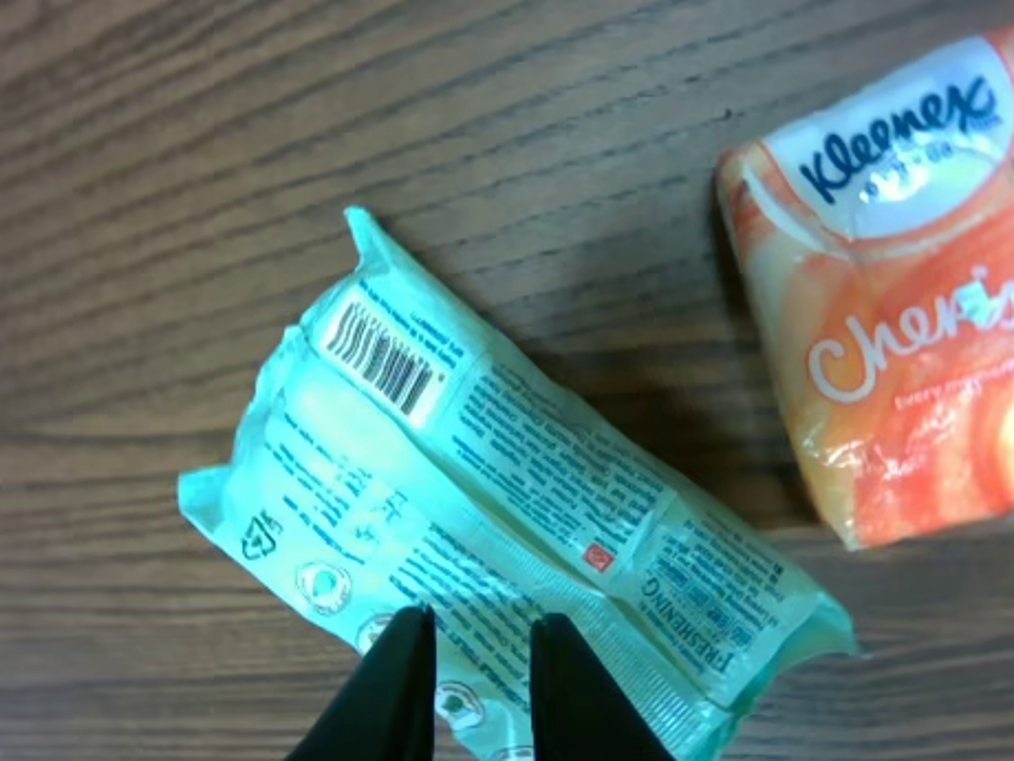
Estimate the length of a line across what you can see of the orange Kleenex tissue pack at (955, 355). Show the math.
True span: about 7.4 cm
Endpoints: (876, 83), (1002, 515)
Apparent span = sqrt((1002 - 876)^2 + (515 - 83)^2) = 450 px
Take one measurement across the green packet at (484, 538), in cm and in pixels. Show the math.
True span: about 12.1 cm
Endpoints: (268, 360), (728, 738)
Apparent span = sqrt((728 - 268)^2 + (738 - 360)^2) = 595 px
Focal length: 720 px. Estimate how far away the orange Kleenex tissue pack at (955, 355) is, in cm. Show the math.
Distance from the camera = focal length * true span / apparent span = 720 * 7.4 / 450 = 11.8 cm
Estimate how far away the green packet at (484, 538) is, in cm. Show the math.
Distance from the camera = focal length * true span / apparent span = 720 * 12.1 / 595 = 14.6 cm
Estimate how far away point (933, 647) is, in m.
0.147
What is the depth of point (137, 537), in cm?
18.6
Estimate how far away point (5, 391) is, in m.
0.189
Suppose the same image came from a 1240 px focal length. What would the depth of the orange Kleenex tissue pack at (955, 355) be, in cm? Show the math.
Distance from the camera = focal length * true span / apparent span = 1240 * 7.4 / 450 = 20.4 cm
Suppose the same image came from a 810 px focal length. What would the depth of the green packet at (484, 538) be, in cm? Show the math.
Distance from the camera = focal length * true span / apparent span = 810 * 12.1 / 595 = 16.5 cm
